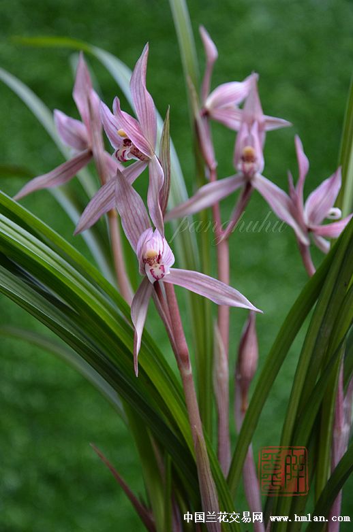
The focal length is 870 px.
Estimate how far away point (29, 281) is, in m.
0.26
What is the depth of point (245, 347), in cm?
29.8
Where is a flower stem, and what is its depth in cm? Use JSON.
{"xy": [193, 407], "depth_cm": 24.6}
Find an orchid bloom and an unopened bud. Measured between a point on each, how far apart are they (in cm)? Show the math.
Orchid bloom: at (162, 262), depth ~ 23.2 cm
Unopened bud: at (247, 359), depth ~ 29.8 cm
Gap across the image ~ 4.3 cm
Depth gap = 29.8 - 23.2 = 6.6 cm
Straight-line distance = sqrt(gap across the image**2 + depth gap**2) = sqrt(4.3**2 + 6.6**2) = 7.9 cm
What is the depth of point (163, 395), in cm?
25.7
